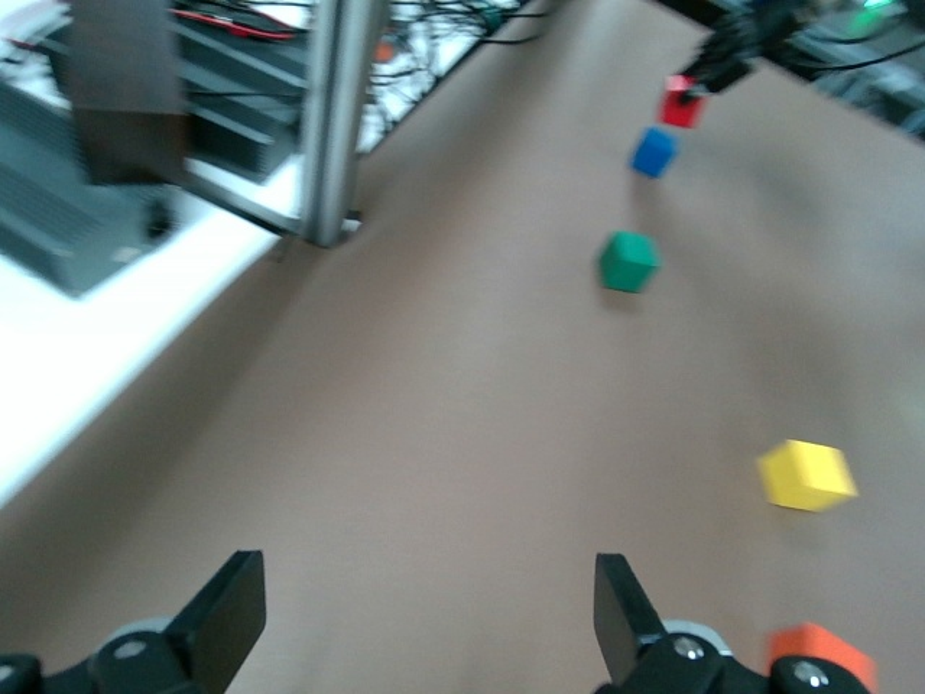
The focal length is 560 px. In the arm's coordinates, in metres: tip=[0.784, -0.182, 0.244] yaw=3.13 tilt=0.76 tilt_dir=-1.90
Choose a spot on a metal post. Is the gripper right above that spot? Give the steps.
Metal post: at (340, 114)
Spot straight below the gripper: (346, 670)
Gap right in the image ~ -0.060 m
Gap up in the image ~ 0.368 m
Image right, in the arm's axes = (cos(yaw), sin(yaw)) = (cos(3.13), sin(3.13)) = (-1.000, 0.012)
Image up, in the arm's axes = (-sin(yaw), cos(yaw)) = (-0.012, -1.000)
Move = gap right * image right + gap up * image up = -0.060 * (-1.000, 0.012) + 0.368 * (-0.012, -1.000) = (0.056, -0.369) m
New position = tip + move = (0.784, -0.182) + (0.056, -0.369) = (0.840, -0.551) m
Distance to move = sqrt(0.056**2 + (-0.369)**2) = 0.373 m
Lined up (within 0.02 m)? 0.373 >= 0.02, so no
